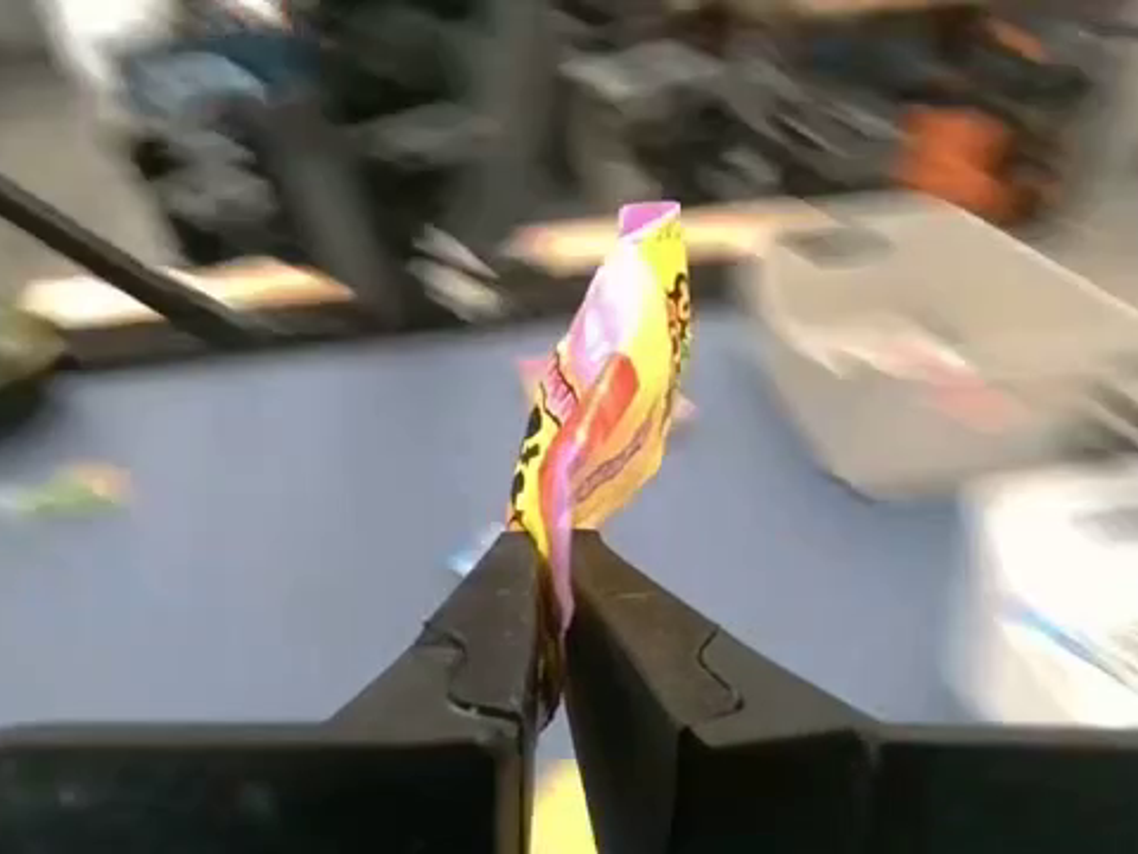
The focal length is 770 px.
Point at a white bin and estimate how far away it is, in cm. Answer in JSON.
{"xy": [880, 283], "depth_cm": 50.9}
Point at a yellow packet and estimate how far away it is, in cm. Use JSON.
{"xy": [610, 371], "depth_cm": 9.6}
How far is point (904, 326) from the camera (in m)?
0.522
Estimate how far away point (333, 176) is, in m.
0.225
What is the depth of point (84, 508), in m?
0.457
